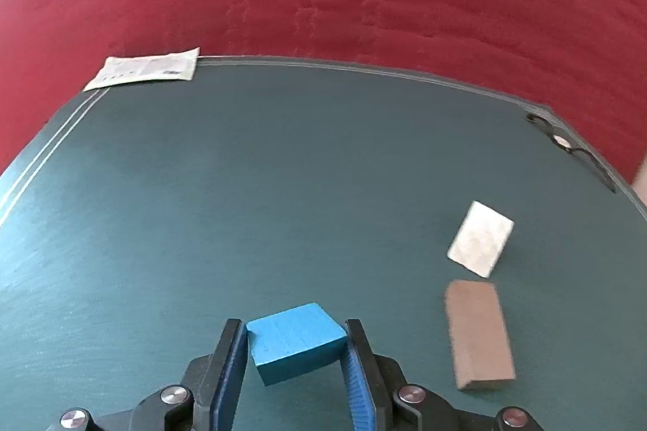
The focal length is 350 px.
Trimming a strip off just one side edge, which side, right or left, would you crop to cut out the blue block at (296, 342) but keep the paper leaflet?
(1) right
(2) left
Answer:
(1)
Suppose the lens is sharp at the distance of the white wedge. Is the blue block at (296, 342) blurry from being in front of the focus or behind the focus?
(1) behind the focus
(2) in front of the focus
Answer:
(2)
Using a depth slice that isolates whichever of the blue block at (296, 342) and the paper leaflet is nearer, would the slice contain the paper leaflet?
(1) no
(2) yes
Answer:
(1)
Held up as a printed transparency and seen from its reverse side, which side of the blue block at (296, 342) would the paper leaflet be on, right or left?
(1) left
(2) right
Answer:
(2)
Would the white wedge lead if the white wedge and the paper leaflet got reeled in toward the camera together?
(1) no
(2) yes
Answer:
(2)
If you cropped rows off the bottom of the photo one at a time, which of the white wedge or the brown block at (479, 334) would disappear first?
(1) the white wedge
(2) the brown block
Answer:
(2)
